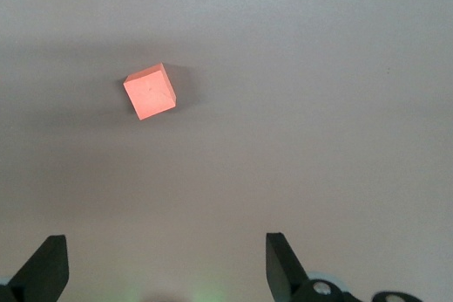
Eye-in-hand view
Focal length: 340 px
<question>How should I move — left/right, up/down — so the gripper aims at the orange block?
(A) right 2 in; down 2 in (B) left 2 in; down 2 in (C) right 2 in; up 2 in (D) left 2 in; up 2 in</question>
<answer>(D) left 2 in; up 2 in</answer>
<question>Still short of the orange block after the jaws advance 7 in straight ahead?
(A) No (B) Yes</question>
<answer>(B) Yes</answer>
